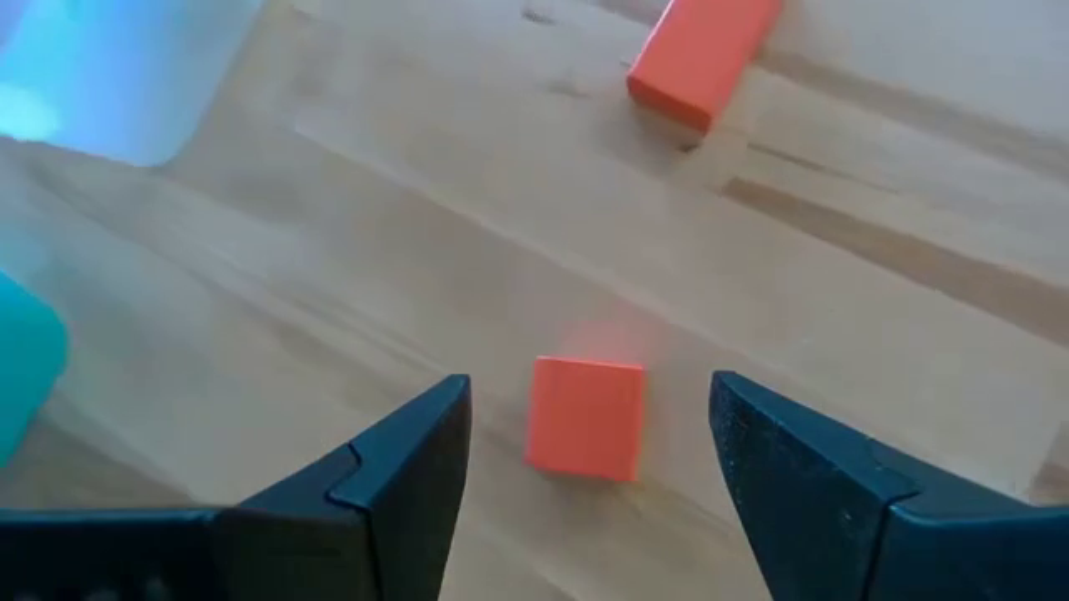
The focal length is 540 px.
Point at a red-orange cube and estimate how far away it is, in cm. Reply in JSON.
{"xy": [587, 416], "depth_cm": 14.7}
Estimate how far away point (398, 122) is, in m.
0.203
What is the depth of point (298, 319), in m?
0.200
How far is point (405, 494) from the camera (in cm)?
6.9
